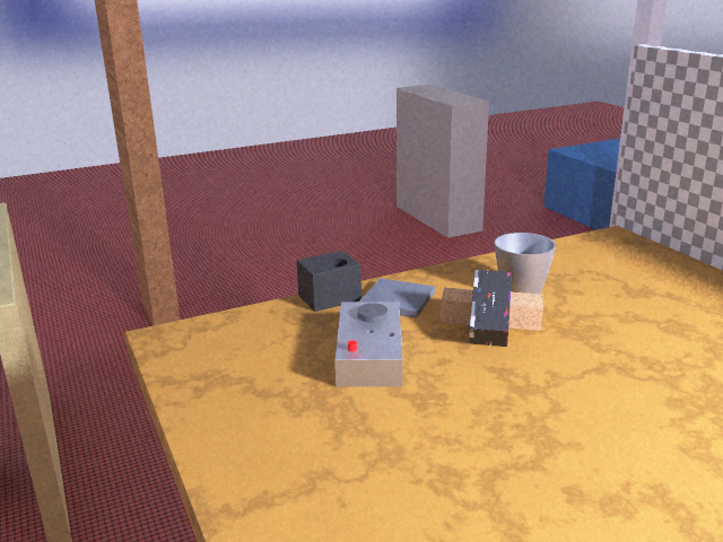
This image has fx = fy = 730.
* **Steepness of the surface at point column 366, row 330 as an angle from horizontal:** 2°
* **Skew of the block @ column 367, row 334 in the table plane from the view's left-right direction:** 89°
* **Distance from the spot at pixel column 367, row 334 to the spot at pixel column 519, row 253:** 29.5 cm
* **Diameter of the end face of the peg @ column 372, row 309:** 3.6 cm
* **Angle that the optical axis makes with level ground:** 24°
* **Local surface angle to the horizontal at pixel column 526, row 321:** 90°
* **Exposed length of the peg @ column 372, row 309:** 0.7 cm
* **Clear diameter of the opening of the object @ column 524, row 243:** 7.5 cm
